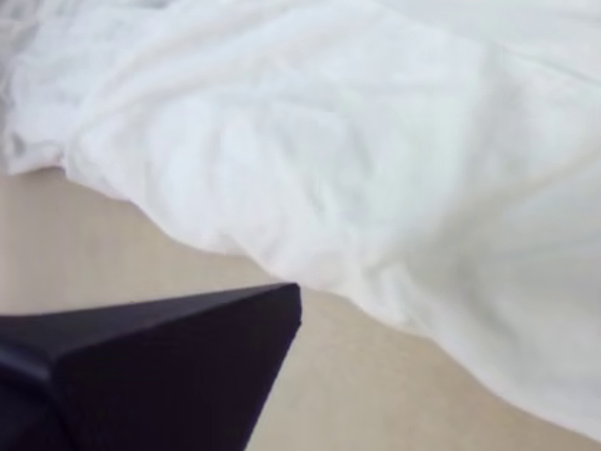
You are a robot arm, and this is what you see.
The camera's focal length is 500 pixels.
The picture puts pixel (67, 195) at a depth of 28 centimeters.
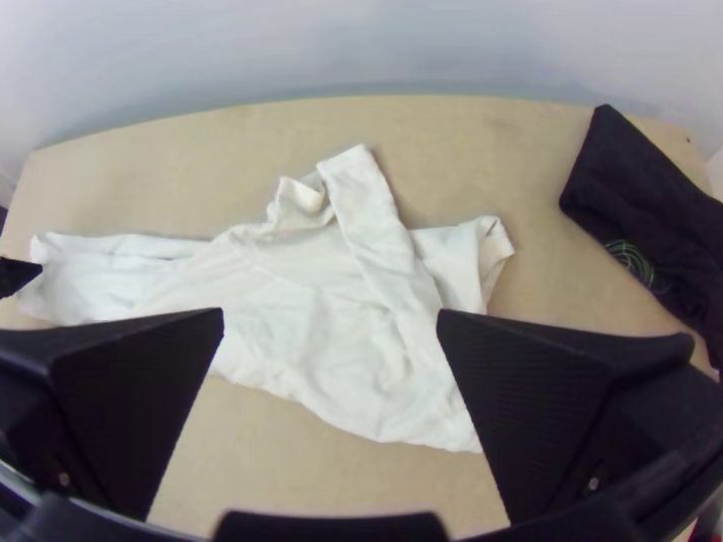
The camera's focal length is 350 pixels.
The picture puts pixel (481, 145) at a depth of 31 centimeters.
